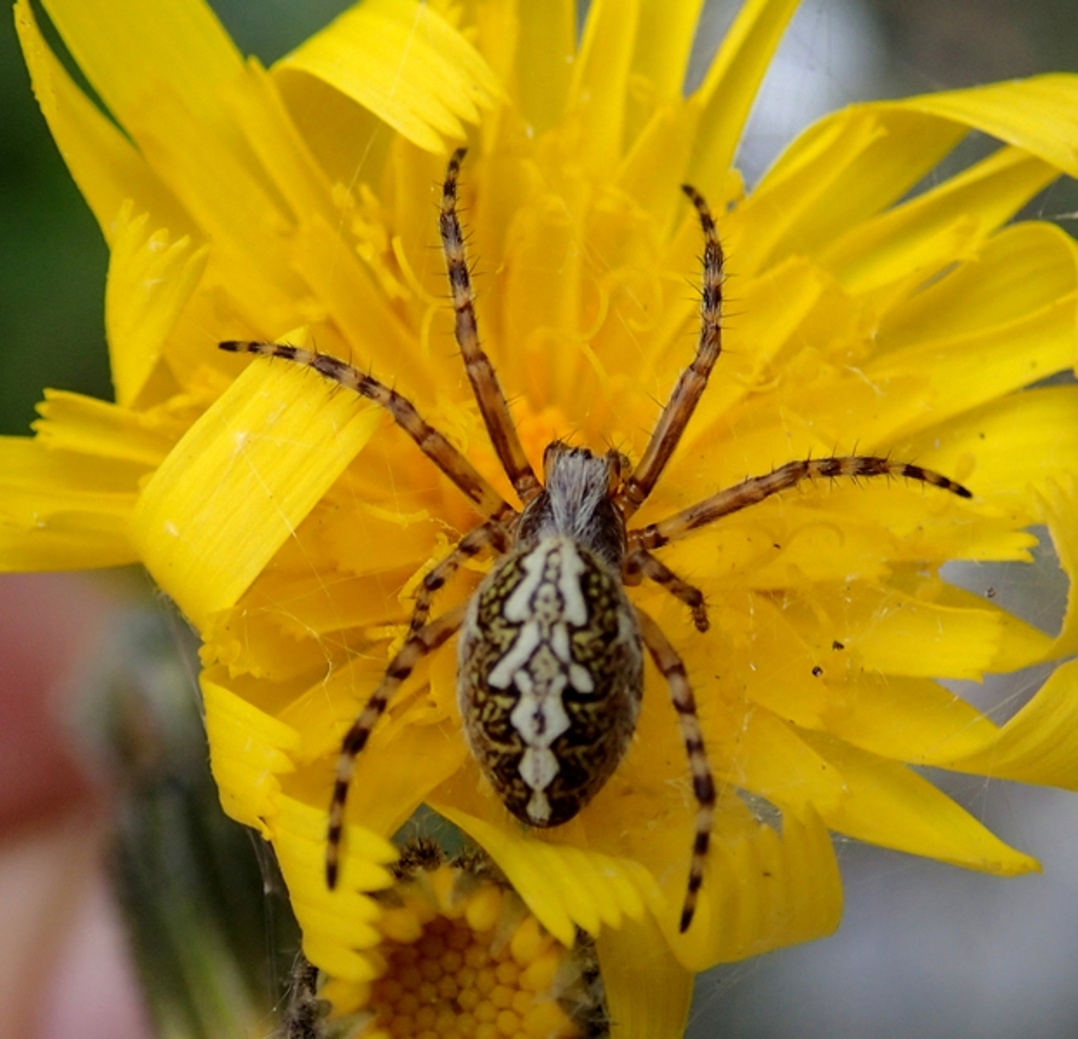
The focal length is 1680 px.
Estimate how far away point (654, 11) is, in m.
0.057
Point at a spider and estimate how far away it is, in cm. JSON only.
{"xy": [560, 579], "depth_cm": 5.1}
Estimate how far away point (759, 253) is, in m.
0.056
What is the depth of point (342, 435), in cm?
4.7
